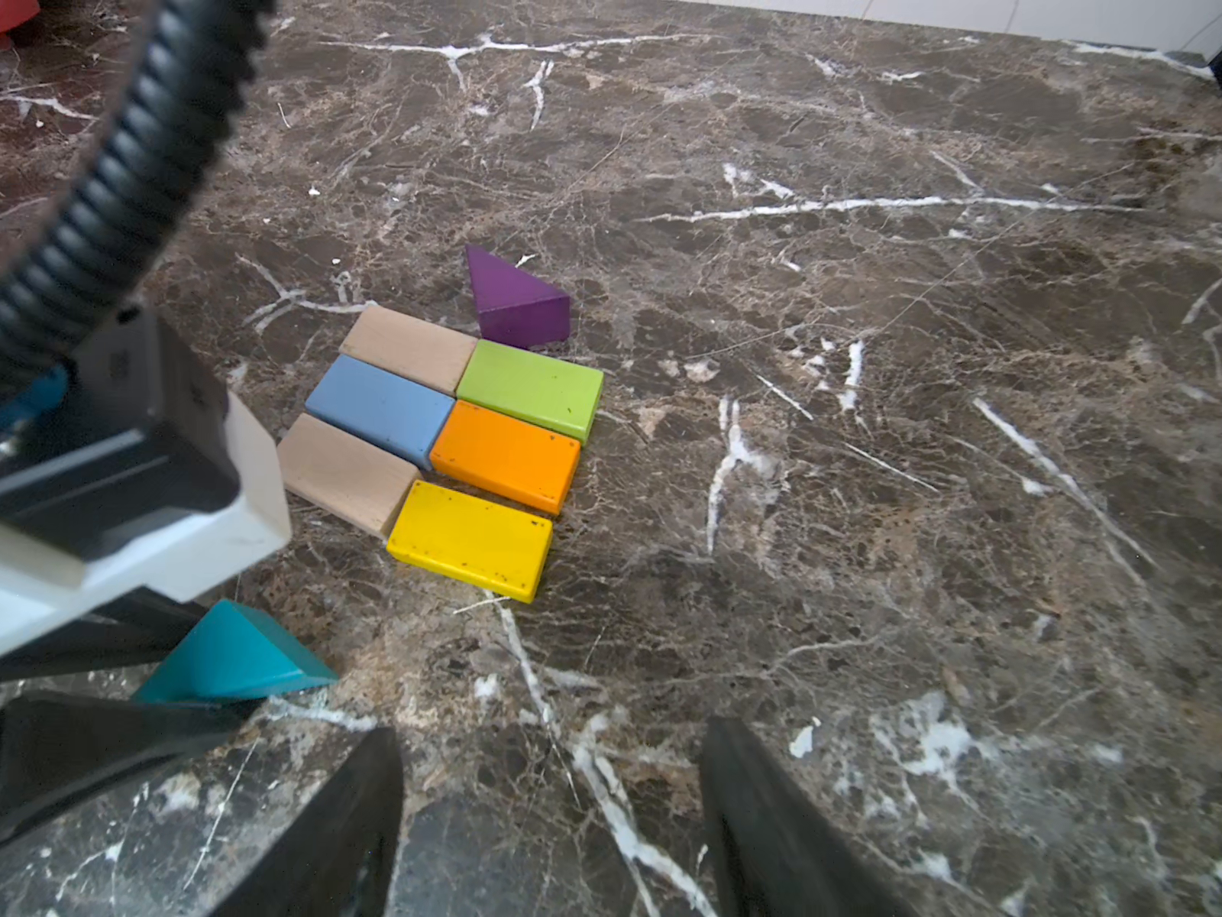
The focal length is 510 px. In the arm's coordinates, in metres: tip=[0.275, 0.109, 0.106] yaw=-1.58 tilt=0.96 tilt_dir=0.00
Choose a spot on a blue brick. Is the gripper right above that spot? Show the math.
Blue brick: pixel (376, 406)
Spot straight below the gripper: (561, 750)
Gap right in the picture ≈ -0.081 m
Gap up in the picture ≈ 0.122 m
Picture right, in the arm's axes = (cos(yaw), sin(yaw)) = (cos(-1.58), sin(-1.58)) = (-0.009, -1.000)
Picture up, in the arm's axes = (-sin(yaw), cos(yaw)) = (1.000, -0.009)
Move = gap right · picture right + gap up · picture up = -0.081 · (-0.009, -1.000) + 0.122 · (1.000, -0.009) = (0.123, 0.080) m
Target = tip + move = (0.275, 0.109) + (0.123, 0.080) = (0.398, 0.189) m
Length of the move = √(0.123² + 0.080²) = 0.147 m
Lined up (within 0.02 m)? 0.147 ≥ 0.02, so no
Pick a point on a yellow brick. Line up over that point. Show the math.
Yellow brick: pixel (478, 542)
Spot straight below the gripper: (561, 750)
Gap right in the picture ≈ -0.033 m
Gap up in the picture ≈ 0.065 m
Picture right, in the arm's axes = (cos(yaw), sin(yaw)) = (cos(-1.58), sin(-1.58)) = (-0.009, -1.000)
Picture up, in the arm's axes = (-sin(yaw), cos(yaw)) = (1.000, -0.009)
Move = gap right · picture right + gap up · picture up = -0.033 · (-0.009, -1.000) + 0.065 · (1.000, -0.009) = (0.065, 0.032) m
Target = tip + move = (0.275, 0.109) + (0.065, 0.032) = (0.340, 0.141) m
Length of the move = √(0.065² + 0.032²) = 0.072 m
Lined up before the move (within 0.02 m)? 0.072 ≥ 0.02, so no
